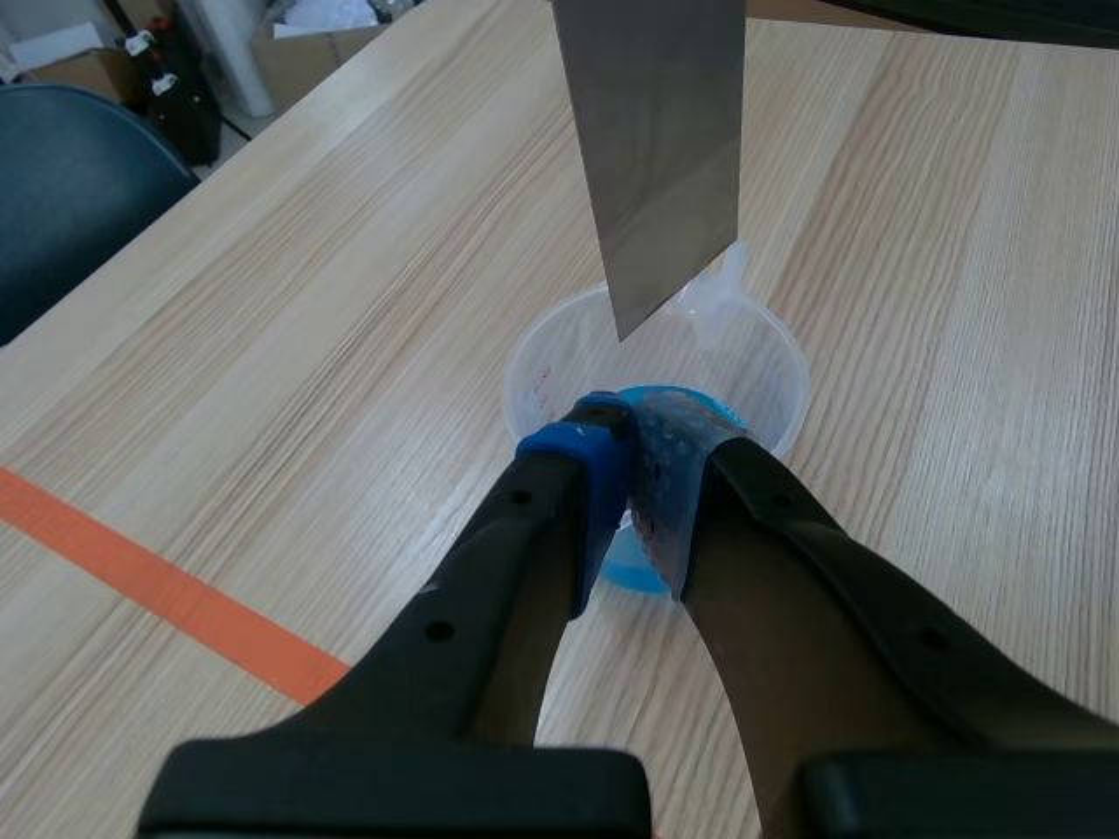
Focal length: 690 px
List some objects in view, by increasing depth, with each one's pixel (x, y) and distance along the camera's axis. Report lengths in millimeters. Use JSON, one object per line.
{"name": "clear plastic cup", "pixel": [714, 339], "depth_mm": 248}
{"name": "orange tape strip", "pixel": [245, 637], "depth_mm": 275}
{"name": "dark blue chair", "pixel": [83, 175], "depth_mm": 470}
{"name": "cardboard box", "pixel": [105, 72], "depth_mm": 1732}
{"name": "cardboard box", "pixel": [289, 67], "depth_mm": 1932}

